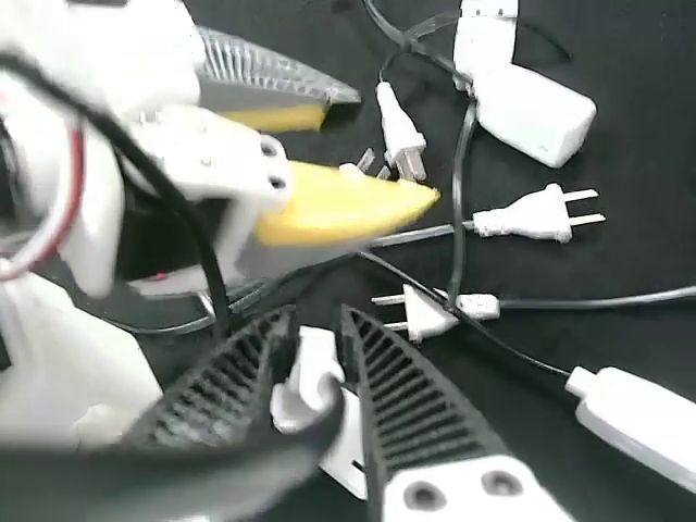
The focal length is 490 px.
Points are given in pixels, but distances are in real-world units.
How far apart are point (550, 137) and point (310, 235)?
0.154 m

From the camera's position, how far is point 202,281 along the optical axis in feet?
0.453

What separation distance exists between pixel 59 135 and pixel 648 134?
0.822ft

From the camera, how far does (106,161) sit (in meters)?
0.108

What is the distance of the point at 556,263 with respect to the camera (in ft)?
0.730

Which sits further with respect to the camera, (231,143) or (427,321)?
(427,321)

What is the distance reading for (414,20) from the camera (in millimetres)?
307

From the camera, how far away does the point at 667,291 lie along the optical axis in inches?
8.10

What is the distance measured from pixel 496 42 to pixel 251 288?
181 millimetres

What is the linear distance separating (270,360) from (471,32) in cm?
23.0

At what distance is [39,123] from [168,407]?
6.7 cm

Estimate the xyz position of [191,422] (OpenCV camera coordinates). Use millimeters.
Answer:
(-27, 30, 88)

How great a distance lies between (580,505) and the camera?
0.182m

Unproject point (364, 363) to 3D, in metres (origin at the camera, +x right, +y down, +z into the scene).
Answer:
(0.005, 0.025, 0.110)

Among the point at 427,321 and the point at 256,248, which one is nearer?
the point at 256,248

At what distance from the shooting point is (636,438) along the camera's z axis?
0.167 m

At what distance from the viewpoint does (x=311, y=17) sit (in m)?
0.327

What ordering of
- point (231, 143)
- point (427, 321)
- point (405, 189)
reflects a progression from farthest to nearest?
1. point (427, 321)
2. point (405, 189)
3. point (231, 143)

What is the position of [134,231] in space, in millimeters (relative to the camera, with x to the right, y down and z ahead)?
(-49, -5, 118)

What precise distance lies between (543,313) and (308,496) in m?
0.125

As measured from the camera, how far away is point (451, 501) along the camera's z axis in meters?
0.073

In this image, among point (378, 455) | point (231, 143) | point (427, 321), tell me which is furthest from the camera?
point (427, 321)

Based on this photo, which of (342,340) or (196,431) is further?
(342,340)
